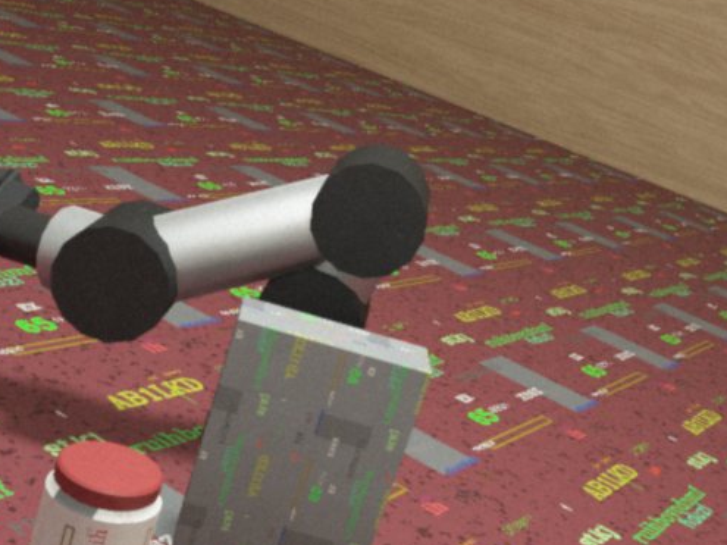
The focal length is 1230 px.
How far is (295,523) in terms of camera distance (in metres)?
1.026

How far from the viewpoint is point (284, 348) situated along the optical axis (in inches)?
38.62

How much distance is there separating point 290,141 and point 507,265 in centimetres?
74.0

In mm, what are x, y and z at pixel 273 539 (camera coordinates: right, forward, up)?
(-76, 1030, -226)

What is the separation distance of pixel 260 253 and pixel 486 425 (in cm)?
52.9

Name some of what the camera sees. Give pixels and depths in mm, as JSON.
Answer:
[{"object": "box", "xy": [301, 447], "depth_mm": 1006}]

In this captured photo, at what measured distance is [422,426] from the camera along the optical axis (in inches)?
57.77

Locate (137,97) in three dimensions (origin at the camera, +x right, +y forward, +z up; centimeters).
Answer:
(-51.8, 283.6, 40.0)

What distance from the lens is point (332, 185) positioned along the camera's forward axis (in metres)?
1.115

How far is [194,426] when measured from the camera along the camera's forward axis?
4.181ft

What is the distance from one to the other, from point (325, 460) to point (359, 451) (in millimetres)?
29

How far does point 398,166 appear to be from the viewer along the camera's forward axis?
113.0 cm

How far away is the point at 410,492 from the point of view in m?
1.282

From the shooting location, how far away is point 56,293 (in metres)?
1.091

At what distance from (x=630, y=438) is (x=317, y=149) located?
1449mm
